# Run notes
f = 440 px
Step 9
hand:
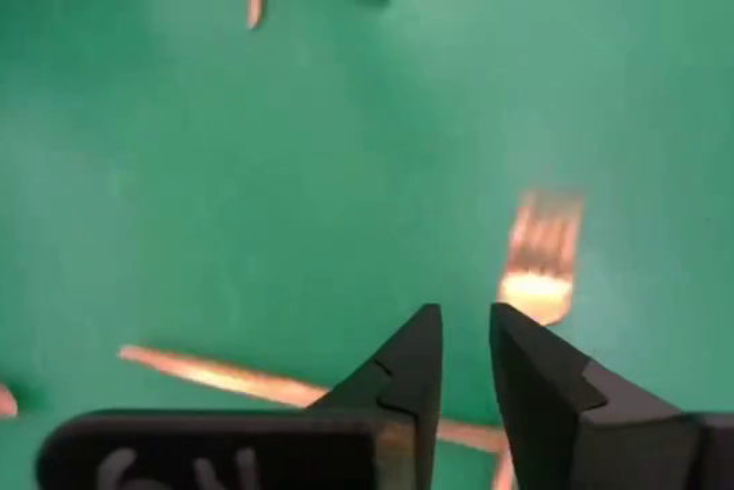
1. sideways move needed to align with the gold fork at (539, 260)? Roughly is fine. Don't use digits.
right by one inch
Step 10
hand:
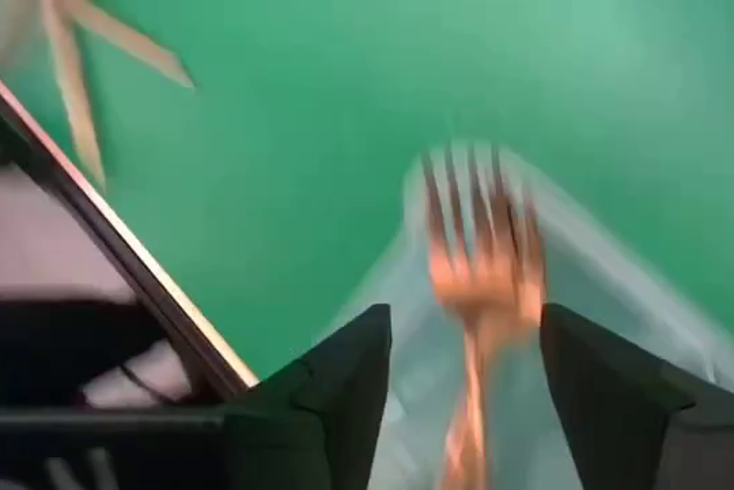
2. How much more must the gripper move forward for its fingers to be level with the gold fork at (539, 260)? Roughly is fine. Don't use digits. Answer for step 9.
two inches
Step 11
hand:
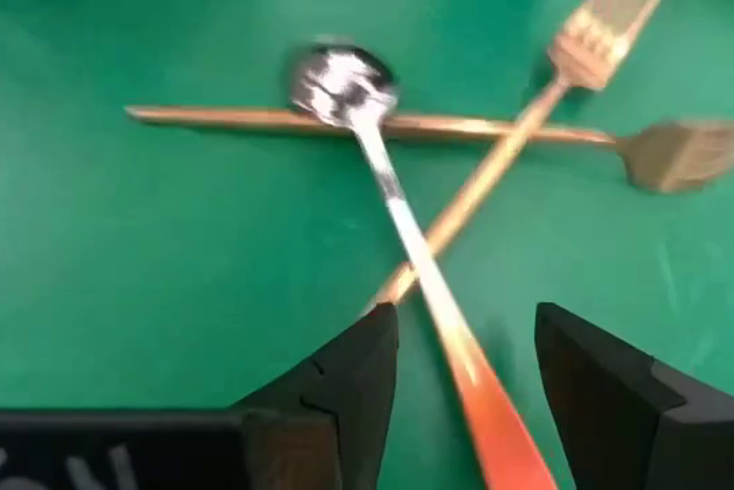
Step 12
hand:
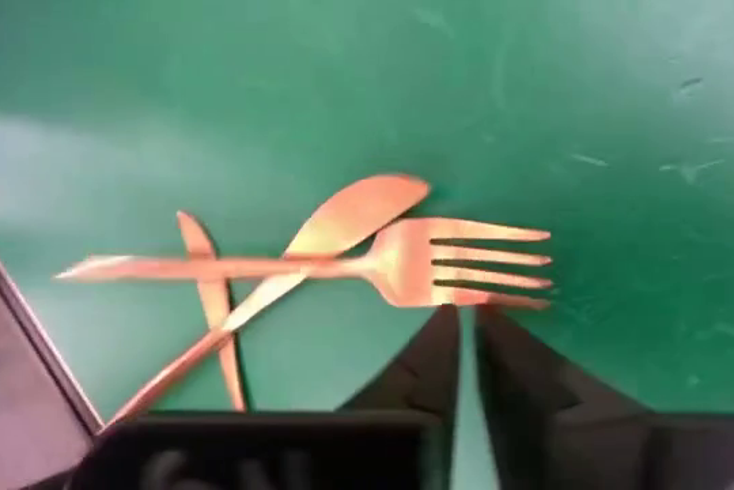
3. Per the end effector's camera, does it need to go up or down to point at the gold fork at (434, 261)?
up
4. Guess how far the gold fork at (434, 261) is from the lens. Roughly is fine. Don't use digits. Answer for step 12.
five inches
